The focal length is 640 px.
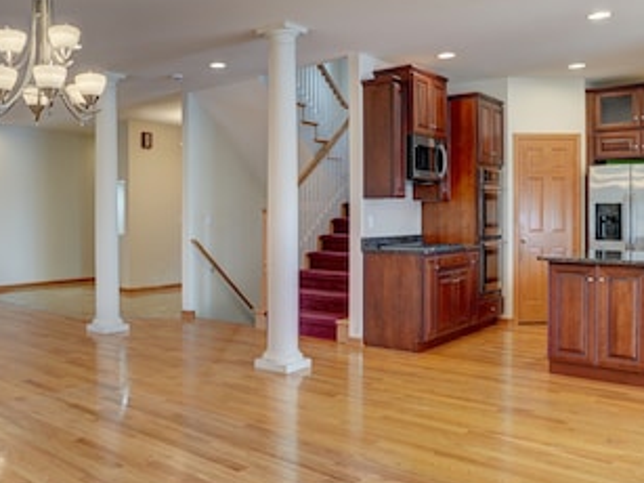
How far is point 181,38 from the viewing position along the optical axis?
510 cm

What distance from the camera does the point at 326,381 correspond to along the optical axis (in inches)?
193

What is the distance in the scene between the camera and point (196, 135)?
25.2ft

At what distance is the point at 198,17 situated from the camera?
4552 mm

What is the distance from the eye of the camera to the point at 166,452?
130 inches

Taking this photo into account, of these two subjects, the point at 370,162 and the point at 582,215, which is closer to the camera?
the point at 370,162

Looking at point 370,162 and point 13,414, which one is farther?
point 370,162

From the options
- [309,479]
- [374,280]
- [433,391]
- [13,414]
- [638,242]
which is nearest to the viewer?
[309,479]

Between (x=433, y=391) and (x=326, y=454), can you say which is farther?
(x=433, y=391)

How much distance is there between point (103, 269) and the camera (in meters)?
6.49

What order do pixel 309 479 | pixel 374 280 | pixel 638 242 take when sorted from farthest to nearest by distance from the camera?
pixel 638 242 > pixel 374 280 > pixel 309 479

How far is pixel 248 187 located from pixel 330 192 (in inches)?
54.0

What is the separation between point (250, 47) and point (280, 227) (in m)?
1.64

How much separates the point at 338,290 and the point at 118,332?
2337 millimetres

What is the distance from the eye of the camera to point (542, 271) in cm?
759

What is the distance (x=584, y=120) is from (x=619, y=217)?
3.72 ft

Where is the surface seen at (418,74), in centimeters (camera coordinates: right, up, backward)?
(87, 157, -622)

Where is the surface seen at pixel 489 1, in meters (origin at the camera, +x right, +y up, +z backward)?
(1.11, 1.64, -4.56)

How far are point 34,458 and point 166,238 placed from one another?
7252 millimetres

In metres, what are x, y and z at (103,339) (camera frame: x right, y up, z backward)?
(-2.18, -0.97, -6.18)

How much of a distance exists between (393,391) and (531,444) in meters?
1.12

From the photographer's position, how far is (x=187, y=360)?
213 inches

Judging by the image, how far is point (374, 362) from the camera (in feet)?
18.2
